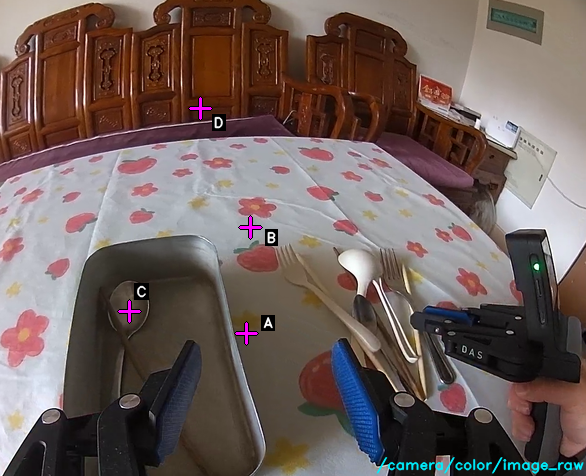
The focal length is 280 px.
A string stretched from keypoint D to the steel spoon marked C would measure 114.0 cm.
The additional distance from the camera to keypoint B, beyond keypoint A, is 12.7 cm.
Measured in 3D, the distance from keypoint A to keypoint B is 16.1 cm.
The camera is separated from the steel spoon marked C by 21.5 cm.
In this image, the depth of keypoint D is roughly 111.8 cm.
